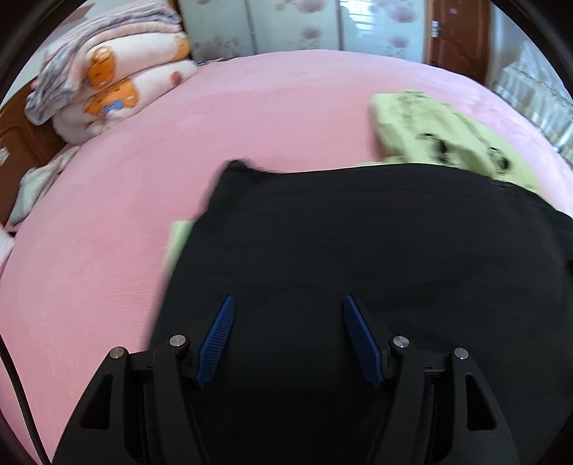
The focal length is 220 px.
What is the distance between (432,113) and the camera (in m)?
0.215

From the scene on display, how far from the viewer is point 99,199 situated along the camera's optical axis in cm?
23.6

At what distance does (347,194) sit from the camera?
14.7 centimetres

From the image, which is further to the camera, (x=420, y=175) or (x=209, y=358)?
(x=420, y=175)

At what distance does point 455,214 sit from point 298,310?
13.0 centimetres

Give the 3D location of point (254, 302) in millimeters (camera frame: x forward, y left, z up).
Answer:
(115, 17, -32)

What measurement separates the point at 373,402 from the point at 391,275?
0.069m

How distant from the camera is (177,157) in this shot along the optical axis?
0.843 ft

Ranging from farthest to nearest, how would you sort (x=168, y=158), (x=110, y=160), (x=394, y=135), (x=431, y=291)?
(x=110, y=160), (x=168, y=158), (x=394, y=135), (x=431, y=291)

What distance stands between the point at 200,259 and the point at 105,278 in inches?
4.58

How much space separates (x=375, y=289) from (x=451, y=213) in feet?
0.280

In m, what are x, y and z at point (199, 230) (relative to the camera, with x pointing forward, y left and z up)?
(0.151, 0.061, 0.008)

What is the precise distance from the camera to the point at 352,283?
4.50 inches

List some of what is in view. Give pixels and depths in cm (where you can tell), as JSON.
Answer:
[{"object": "floral wardrobe", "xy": [286, 25]}, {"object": "large black garment", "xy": [358, 233], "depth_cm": 13.0}, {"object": "wooden headboard", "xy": [21, 142]}, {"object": "pink bed", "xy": [178, 142], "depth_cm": 28.6}, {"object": "light green garment", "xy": [436, 132], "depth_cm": 19.0}, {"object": "brown door", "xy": [458, 32]}]

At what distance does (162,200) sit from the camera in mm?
206

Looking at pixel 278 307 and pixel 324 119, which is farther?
pixel 324 119

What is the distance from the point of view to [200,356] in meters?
0.065

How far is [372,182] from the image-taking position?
0.149 meters
